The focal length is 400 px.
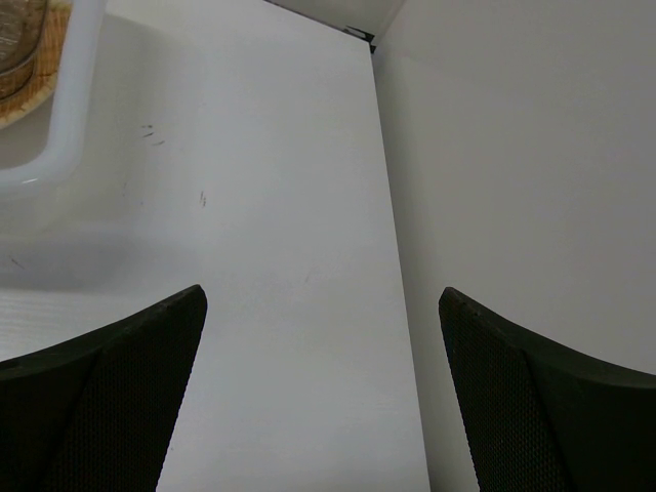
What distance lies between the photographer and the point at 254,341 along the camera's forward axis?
367mm

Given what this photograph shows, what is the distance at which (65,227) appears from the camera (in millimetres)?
338

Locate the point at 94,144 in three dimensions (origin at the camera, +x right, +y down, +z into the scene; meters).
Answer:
(-0.232, -0.095, 0.381)

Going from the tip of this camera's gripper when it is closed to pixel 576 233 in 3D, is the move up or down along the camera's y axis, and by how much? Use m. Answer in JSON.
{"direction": "up", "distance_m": 0.027}

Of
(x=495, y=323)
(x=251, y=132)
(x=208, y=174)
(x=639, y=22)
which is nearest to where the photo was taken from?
(x=495, y=323)

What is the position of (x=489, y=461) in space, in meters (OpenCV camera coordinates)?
(0.038, 0.054, 0.099)

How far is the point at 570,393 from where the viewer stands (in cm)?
6.5

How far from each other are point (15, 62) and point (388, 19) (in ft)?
1.717

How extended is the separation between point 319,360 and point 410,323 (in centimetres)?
13.7

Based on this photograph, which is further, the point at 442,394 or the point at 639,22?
the point at 442,394

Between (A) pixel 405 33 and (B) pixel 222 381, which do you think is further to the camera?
(A) pixel 405 33

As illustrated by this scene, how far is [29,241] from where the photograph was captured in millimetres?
322

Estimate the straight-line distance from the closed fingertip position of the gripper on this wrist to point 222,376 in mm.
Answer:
234

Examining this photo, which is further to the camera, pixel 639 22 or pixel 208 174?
pixel 208 174

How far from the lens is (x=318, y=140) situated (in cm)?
51.3

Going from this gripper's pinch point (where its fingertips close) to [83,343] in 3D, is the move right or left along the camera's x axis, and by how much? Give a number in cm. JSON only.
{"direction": "left", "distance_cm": 5.2}

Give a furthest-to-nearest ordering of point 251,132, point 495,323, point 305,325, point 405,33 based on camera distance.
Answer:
1. point 405,33
2. point 251,132
3. point 305,325
4. point 495,323

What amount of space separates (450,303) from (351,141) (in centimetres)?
43.5

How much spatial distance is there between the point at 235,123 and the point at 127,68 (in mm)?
126

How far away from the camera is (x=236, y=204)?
42.1 centimetres

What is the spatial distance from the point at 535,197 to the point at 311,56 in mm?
389

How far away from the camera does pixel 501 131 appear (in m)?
0.400

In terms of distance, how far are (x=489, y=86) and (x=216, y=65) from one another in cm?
32.3

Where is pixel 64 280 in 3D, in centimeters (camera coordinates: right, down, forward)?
(-22.0, 3.0, 32.1)

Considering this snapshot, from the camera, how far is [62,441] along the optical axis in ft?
0.238

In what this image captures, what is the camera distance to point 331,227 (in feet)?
1.518

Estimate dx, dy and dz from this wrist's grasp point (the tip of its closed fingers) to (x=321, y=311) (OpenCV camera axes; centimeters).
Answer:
(-1.0, 5.0, 26.2)
